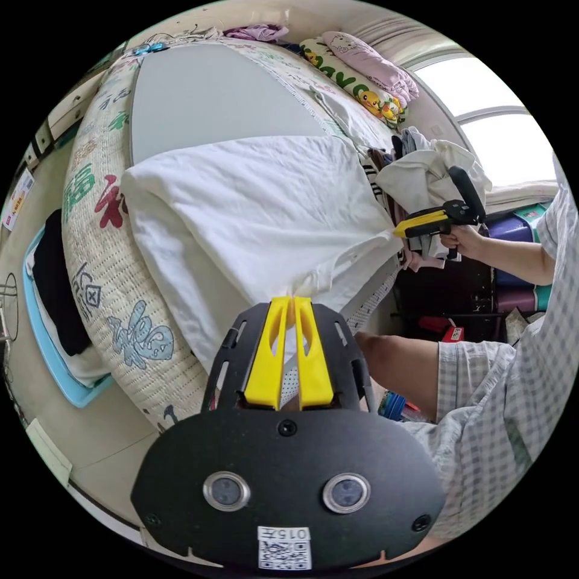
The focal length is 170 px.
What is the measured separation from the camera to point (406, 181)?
12.22 inches

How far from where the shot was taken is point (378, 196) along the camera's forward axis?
397 millimetres

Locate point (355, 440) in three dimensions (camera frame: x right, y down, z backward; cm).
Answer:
(2.1, 4.7, -4.0)

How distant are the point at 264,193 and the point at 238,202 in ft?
0.142

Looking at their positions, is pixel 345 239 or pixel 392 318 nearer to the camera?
pixel 345 239

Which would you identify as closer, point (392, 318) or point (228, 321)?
point (228, 321)

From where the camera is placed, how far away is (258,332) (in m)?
0.091

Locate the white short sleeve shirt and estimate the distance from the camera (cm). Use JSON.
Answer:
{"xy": [259, 199], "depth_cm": 20.4}

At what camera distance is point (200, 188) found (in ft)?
0.531

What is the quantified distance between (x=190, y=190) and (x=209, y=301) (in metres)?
0.134

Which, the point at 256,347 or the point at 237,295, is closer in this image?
the point at 256,347

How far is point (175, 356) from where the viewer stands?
162mm

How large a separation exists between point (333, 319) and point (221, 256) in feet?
0.436

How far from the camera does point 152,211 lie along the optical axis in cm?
14.2

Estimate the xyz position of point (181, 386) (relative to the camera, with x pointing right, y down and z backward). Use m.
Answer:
(-0.131, 0.108, -0.158)

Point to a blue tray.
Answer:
(45, 348)

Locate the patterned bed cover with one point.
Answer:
(114, 307)

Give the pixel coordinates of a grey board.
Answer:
[199, 96]

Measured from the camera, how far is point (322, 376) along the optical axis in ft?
0.224

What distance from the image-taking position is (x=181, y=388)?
0.517 feet

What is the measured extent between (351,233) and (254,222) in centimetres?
17.9
